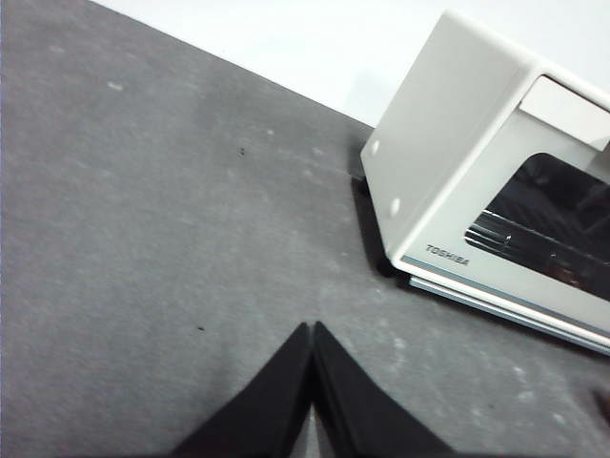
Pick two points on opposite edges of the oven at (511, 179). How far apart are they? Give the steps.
Physical size ≈ 20.0 cm
Opposite edges: (467, 304), (551, 68)
Size in the image = √((551 − 467)² + (304 − 68)²) = 251 px
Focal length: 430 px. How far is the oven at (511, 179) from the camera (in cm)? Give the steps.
Distance from the camera = focal length × physical size / size in the image = 430 × 20.0 / 251 = 34.3 cm
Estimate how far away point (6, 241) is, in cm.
24.6
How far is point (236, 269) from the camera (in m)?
0.31
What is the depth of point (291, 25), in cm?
64.2
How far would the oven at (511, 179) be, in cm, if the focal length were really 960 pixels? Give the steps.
Distance from the camera = focal length × physical size / size in the image = 960 × 20.0 / 251 = 76.5 cm
